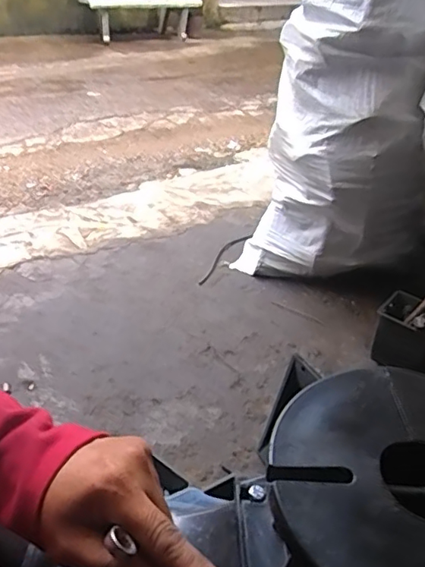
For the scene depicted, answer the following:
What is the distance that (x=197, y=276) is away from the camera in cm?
148.2

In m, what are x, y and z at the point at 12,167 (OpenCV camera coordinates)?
(-0.929, -0.539, 2.419)

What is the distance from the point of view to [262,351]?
4.060 ft

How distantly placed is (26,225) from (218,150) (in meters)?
1.230

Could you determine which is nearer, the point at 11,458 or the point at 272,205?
the point at 11,458

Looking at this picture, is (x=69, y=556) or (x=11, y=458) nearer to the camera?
(x=69, y=556)

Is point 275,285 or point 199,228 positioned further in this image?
point 199,228

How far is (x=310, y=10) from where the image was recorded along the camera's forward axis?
1.237 m

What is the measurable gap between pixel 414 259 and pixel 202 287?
22.85 inches

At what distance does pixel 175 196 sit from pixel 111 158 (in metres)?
0.743

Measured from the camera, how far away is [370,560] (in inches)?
6.94

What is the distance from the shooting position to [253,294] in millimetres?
1429

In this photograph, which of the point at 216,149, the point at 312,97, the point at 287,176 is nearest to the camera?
the point at 312,97

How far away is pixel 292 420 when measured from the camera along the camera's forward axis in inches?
8.77

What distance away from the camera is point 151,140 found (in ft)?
9.341

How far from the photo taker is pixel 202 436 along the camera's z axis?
1.049 m

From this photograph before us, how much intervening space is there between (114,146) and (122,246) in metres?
1.301

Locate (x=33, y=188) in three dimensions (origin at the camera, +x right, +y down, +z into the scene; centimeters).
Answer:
(-76.6, -40.7, 223.5)

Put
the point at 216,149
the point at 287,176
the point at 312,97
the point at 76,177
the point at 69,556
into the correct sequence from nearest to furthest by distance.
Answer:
the point at 69,556
the point at 312,97
the point at 287,176
the point at 76,177
the point at 216,149

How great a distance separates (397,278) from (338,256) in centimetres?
24.3

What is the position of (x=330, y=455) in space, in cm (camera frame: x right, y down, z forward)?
(4.6, 6.7, 21.0)

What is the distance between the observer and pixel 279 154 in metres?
1.388

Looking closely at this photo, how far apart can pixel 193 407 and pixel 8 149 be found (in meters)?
2.036
